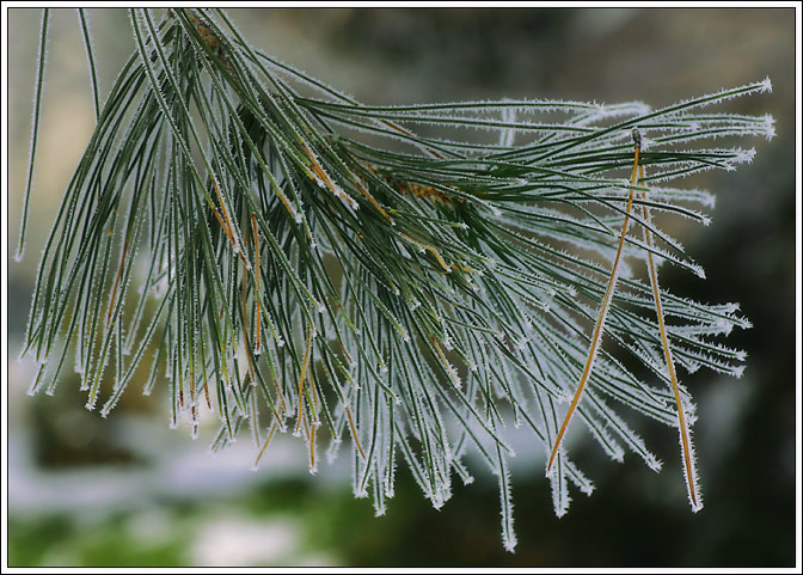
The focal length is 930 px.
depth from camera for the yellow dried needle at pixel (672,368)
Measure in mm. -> It's 244 millimeters away.
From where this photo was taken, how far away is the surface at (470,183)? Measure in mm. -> Roughly 272 millimeters from the viewpoint.
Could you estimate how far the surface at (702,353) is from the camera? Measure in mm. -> Approximately 287 millimeters.
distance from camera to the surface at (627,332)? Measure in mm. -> About 282 millimeters.
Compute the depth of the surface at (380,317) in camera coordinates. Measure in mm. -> Estimated at 287 millimeters.
